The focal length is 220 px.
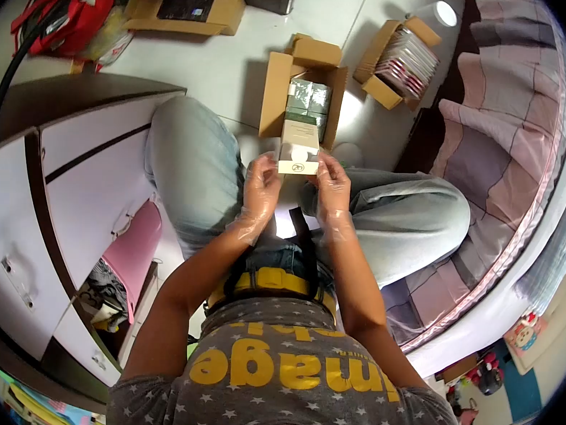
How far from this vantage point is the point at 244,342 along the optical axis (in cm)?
19.4

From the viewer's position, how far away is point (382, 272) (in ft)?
1.26

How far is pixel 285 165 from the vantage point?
1.204 ft

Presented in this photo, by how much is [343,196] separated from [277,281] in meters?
0.19

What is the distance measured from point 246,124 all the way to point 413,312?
2.137ft

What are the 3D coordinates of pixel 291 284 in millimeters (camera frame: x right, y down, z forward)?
(15, 127, 376)

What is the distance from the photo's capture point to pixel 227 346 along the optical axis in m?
0.19

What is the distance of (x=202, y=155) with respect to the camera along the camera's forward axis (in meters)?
0.37

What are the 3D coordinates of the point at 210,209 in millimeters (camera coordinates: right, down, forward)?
(-132, -5, 392)

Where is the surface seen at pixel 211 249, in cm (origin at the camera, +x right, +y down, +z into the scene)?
(-12.3, 6.5, 36.3)

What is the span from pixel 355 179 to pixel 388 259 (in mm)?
210

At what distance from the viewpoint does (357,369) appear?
0.581 feet

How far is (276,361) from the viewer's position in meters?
0.18

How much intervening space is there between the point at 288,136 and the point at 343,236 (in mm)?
206

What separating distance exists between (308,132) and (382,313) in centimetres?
37.0

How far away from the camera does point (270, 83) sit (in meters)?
0.42

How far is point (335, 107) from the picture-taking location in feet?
1.41
